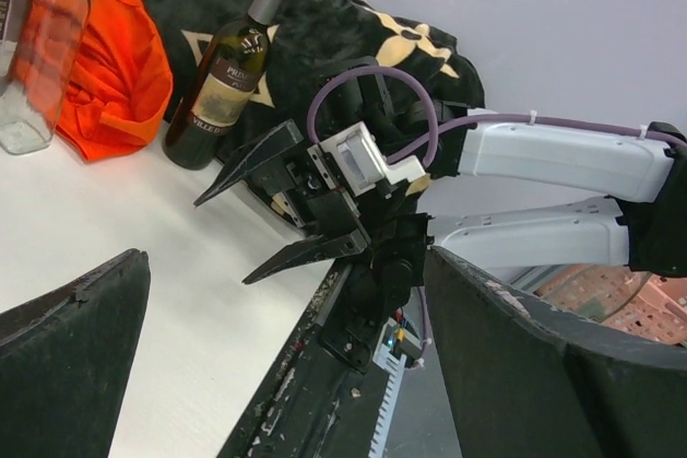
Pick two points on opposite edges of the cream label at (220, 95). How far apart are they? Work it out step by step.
True size ≈ 5.6 cm
Opposite edges: (202, 87), (243, 107)
Apparent size = √((243 − 202)² + (107 − 87)²) = 46 px
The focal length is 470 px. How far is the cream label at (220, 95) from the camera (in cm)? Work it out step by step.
Distance = focal length × true size ÷ apparent size = 470 × 5.6 ÷ 46 = 57.2 cm
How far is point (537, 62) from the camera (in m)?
0.72
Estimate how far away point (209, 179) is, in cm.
65.9
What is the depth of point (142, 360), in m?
0.43
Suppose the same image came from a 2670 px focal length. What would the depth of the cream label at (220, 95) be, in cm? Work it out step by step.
Distance = focal length × true size ÷ apparent size = 2670 × 5.6 ÷ 46 = 325.0 cm
